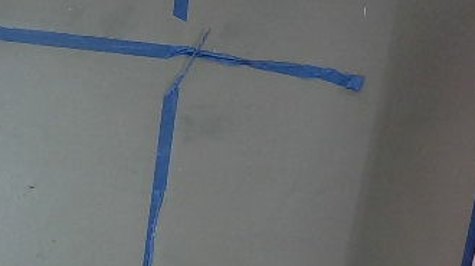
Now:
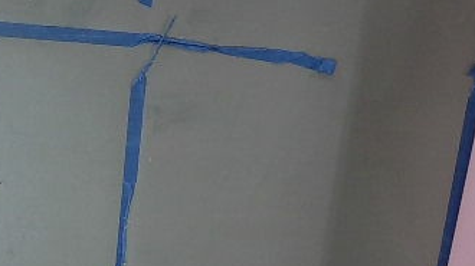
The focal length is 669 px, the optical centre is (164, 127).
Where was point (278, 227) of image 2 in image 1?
[302, 239]
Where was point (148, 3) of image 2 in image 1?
[184, 17]
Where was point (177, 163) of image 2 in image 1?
[206, 173]
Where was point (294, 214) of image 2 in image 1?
[318, 227]
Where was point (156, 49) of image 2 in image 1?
[189, 61]
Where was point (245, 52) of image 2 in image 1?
[276, 67]
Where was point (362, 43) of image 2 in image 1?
[389, 62]
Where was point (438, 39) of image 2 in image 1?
[464, 60]
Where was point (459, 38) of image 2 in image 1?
out of view
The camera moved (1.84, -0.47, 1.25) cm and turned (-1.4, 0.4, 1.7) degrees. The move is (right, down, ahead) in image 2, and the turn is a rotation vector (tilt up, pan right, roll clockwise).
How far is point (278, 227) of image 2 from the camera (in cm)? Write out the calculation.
Same point in image 1: (302, 239)
Lens distortion: small
Corrected for the turn = (302, 239) rotated by (1.4, -0.4, -1.7) degrees = (300, 218)
Parallax in x = 300 - 278 = 22 px
Pixels from centre = 300 - 164 = 136 px
Depth = (focal length * move right - pixels from centre * move ahead) / parallax = (669 * 1.84 - 136 * 1.25) / 22 = (1230.96 - 170) / 22 = 1060.96 / 22 = 48.2 cm
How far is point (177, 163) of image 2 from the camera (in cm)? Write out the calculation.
Same point in image 1: (206, 173)
Lens distortion: small
Corrected for the turn = (206, 173) rotated by (1.4, -0.4, -1.7) degrees = (202, 155)
Parallax in x = 202 - 177 = 25 px
Pixels from centre = 202 - 164 = 38 px
Depth = (focal length * move right - pixels from centre * move ahead) / parallax = (669 * 1.84 - 38 * 1.25) / 25 = (1230.96 - 47.5) / 25 = 1183.46 / 25 = 47.3 cm
